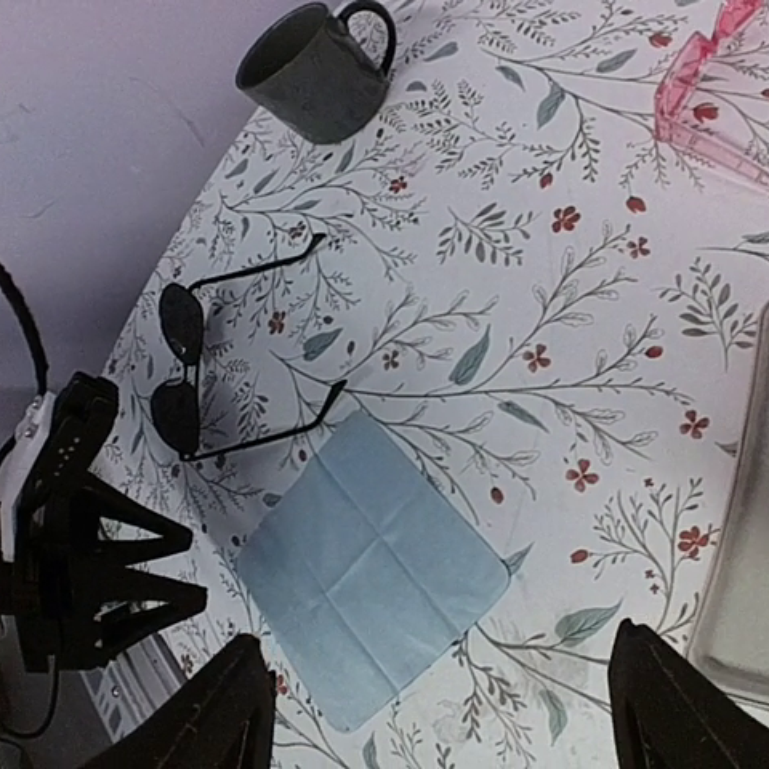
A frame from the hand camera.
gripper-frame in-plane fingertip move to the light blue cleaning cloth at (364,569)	left by 3.7 centimeters, then down by 12.0 centimeters
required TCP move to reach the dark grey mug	left by 8.7 centimeters, then up by 14.1 centimeters, then forward by 33.0 centimeters
